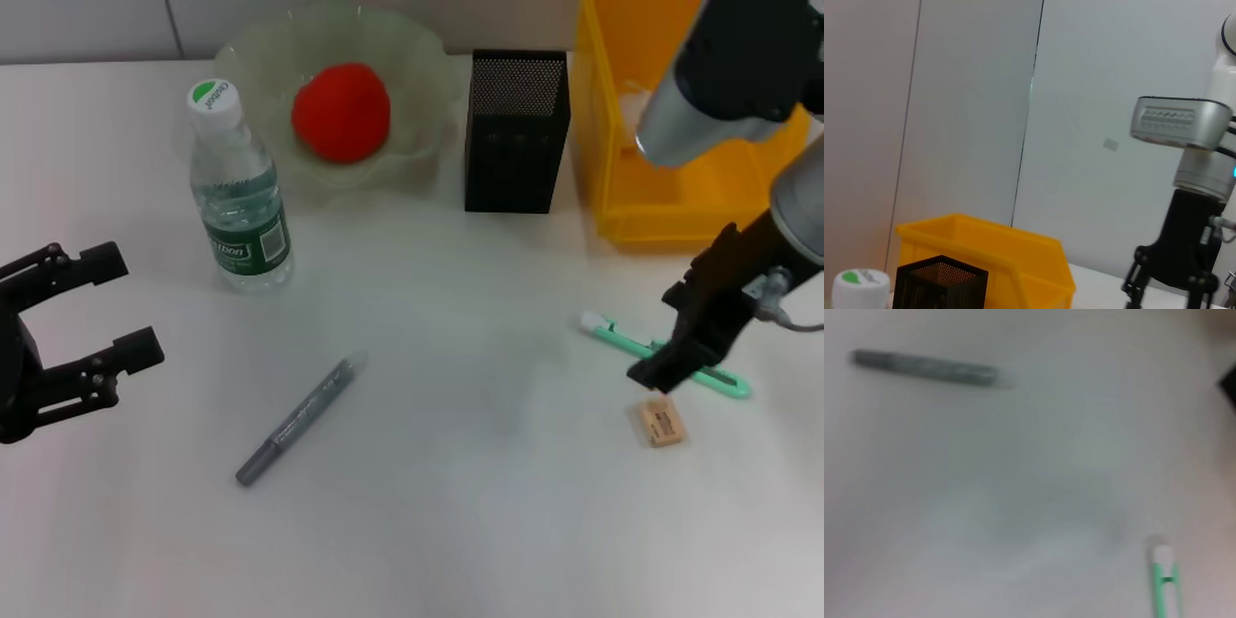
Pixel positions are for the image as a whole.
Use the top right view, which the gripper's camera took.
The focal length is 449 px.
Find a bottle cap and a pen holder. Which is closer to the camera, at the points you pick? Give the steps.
Bottle cap: pixel (862, 285), depth: about 25.8 cm
Pen holder: pixel (937, 285), depth: about 45.2 cm
Compare the depths: 25.8 < 45.2
Closer: bottle cap
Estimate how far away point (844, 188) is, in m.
0.558
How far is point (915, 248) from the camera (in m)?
0.586
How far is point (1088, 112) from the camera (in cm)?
95.8
